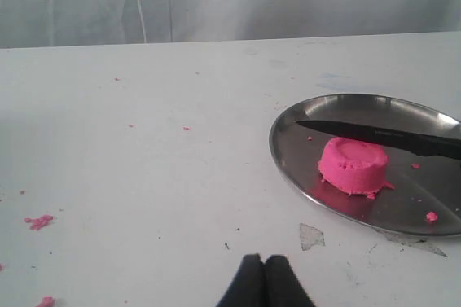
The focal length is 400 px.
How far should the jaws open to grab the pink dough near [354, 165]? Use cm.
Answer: around 6.6 centimeters
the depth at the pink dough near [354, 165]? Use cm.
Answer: around 37.8 centimeters
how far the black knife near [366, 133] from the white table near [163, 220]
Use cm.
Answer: around 20.3 centimeters
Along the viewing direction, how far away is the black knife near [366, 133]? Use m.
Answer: around 0.378 meters
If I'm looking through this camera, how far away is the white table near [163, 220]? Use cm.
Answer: around 34.9 centimeters
